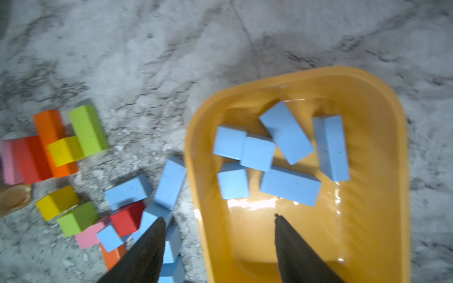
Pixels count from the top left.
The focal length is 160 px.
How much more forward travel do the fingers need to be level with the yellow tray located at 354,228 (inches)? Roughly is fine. About 2 in along the axis.
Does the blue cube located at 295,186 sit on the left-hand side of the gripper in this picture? Nope
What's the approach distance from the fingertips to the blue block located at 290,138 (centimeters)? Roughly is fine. Roughly 9 cm ahead of the tips.
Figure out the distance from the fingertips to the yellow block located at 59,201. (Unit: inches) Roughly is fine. Something like 11 in.
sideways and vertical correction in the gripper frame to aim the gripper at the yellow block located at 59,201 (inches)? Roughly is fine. Aligning the claw with the yellow block located at 59,201 in the gripper's own frame takes 9 in to the left and 4 in down.
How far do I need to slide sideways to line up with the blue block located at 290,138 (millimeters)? For the blue block located at 290,138: 72 mm to the right.
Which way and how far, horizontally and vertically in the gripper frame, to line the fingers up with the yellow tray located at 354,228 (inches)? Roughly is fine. The alignment correction needed for the yellow tray located at 354,228 in gripper coordinates is 6 in to the right and 3 in down.
